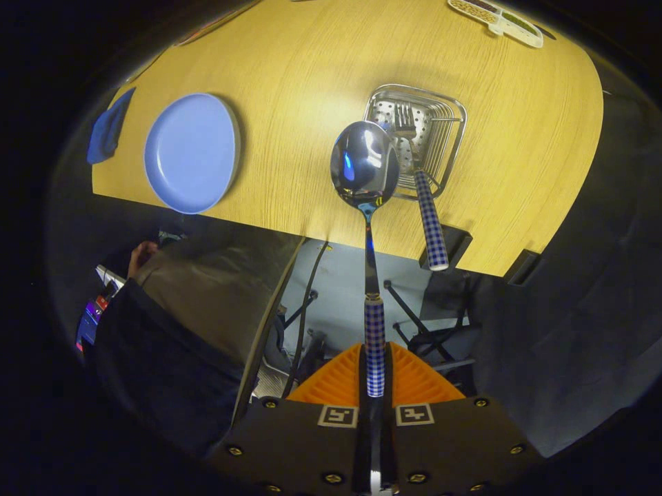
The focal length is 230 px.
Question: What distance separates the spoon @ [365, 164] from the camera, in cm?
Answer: 14.7 centimetres

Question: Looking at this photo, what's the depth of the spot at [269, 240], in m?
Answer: 0.533 metres

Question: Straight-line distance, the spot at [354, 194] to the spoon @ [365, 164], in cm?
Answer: 2.7 centimetres

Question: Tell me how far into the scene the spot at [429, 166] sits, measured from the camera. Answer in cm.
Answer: 23.5 centimetres

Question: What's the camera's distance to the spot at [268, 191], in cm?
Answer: 29.6 centimetres

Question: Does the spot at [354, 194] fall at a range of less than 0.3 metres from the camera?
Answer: yes

